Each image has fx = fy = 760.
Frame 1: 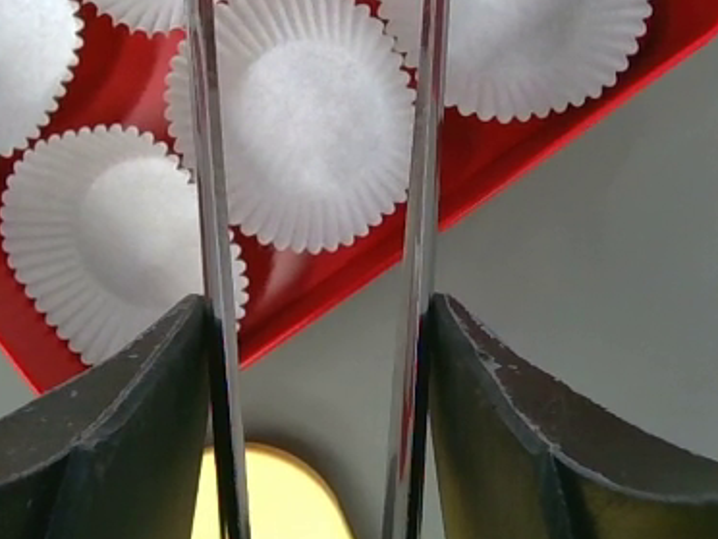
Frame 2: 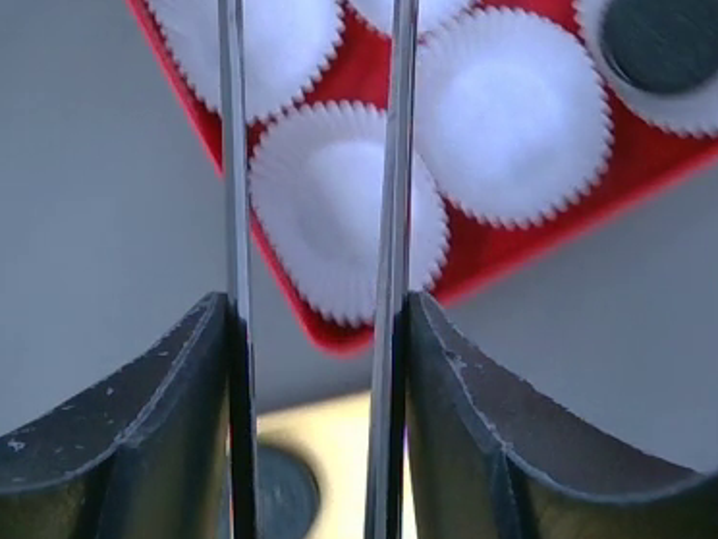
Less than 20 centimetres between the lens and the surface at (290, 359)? nope
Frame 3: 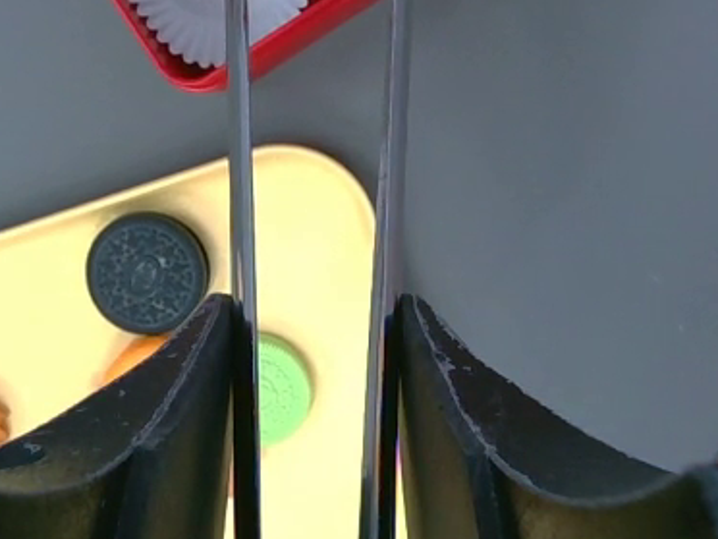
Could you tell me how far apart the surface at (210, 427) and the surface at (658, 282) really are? about 23.6 centimetres
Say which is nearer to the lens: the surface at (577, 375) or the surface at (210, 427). the surface at (210, 427)
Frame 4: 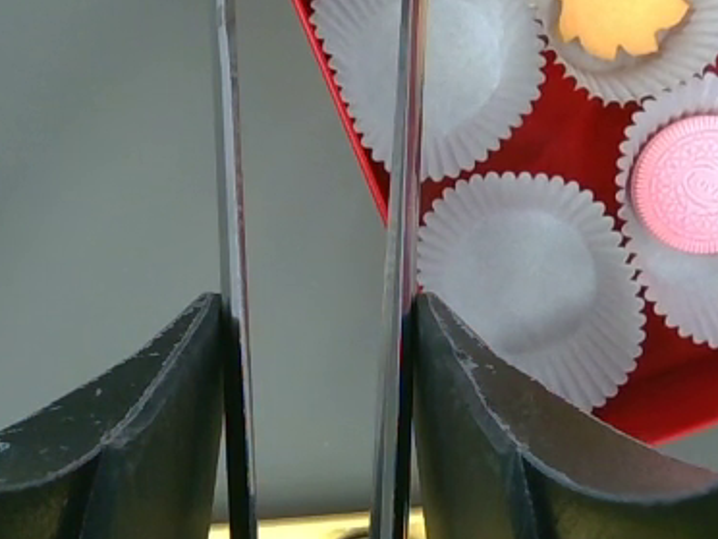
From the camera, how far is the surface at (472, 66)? about 24.0 centimetres
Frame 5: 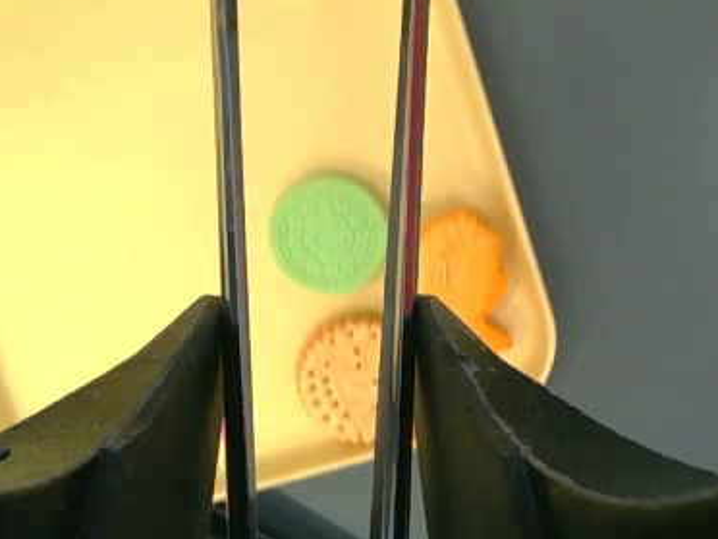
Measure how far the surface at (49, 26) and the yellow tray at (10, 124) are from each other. about 4.0 centimetres
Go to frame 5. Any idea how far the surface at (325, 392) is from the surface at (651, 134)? about 15.1 centimetres
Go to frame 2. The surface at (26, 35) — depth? about 30.7 centimetres
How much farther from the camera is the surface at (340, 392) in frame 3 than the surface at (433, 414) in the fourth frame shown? 18.7 centimetres
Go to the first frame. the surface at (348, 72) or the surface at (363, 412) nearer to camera the surface at (348, 72)
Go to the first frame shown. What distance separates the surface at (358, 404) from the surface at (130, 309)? about 8.1 centimetres
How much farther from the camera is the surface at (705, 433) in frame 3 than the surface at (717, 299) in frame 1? 6.2 centimetres
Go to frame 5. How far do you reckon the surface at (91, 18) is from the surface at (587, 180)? about 19.0 centimetres
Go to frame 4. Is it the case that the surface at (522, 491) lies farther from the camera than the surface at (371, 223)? nope
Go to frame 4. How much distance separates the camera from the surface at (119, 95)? about 27.3 centimetres
